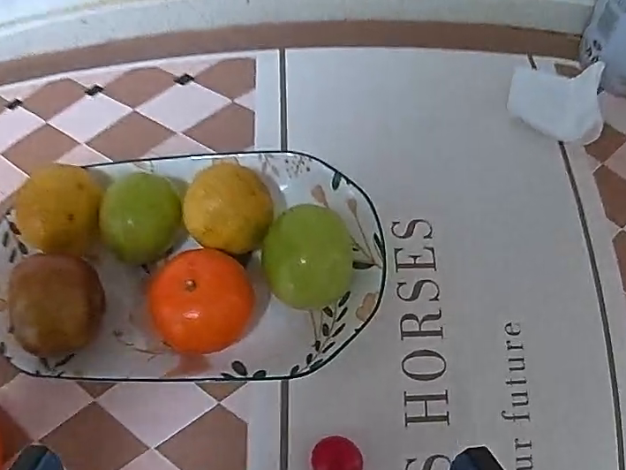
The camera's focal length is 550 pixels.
Input: If the orange at (x=201, y=292) and the green apple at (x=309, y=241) were accidentally swapped, on which side of the green apple would the orange at (x=201, y=292) then be, right or left?
A) right
B) left
Output: A) right
Input: Suppose the picture is shown in a mirror. Does the orange at (x=201, y=292) then appear on the right?
A) yes
B) no
Output: A) yes
